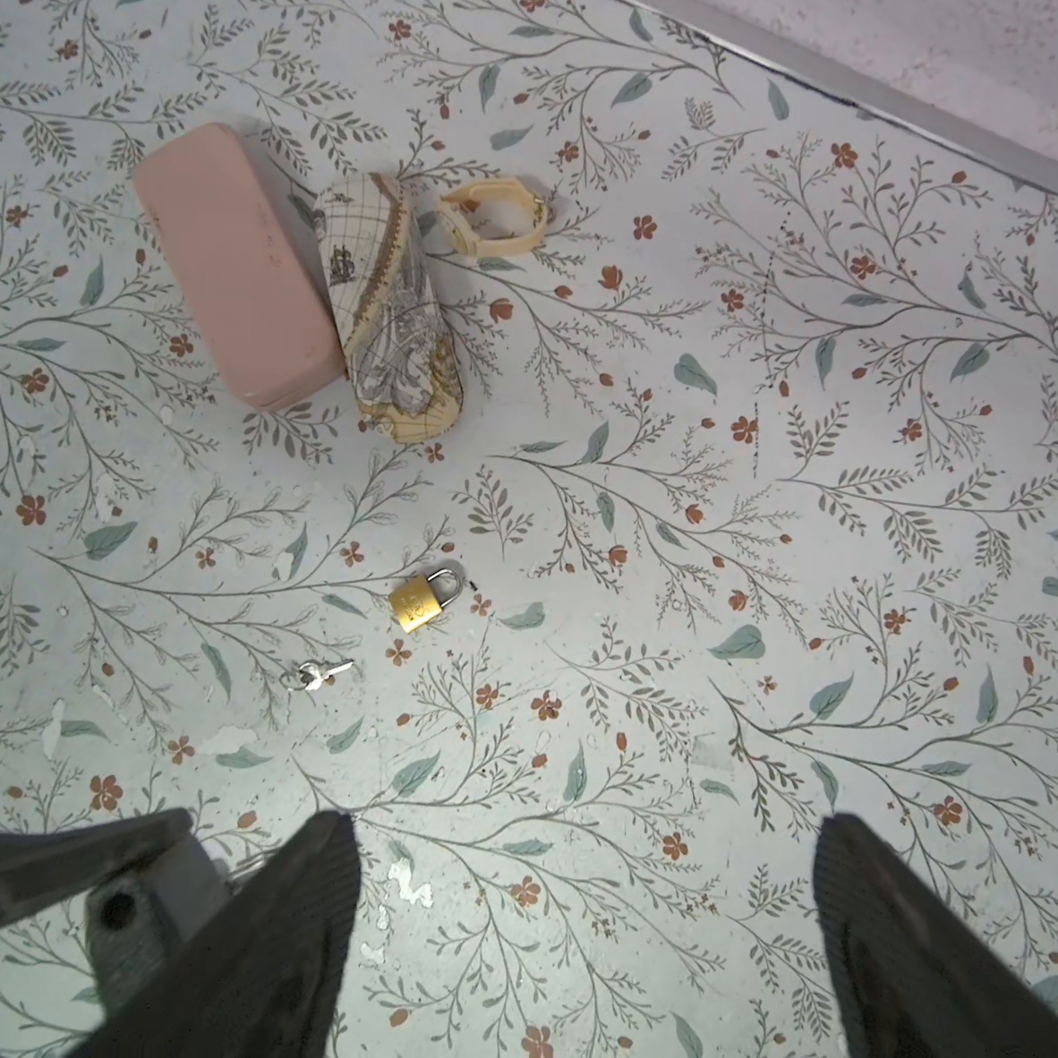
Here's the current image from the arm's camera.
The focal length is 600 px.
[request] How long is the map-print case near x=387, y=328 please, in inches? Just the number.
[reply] 6.4
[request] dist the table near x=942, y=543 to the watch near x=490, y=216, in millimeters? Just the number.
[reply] 348
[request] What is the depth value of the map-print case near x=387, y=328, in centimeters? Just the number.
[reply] 34.5
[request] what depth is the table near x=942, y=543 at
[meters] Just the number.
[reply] 0.377
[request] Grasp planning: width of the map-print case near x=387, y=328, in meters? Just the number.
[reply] 0.059
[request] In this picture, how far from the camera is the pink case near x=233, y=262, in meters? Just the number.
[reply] 0.354
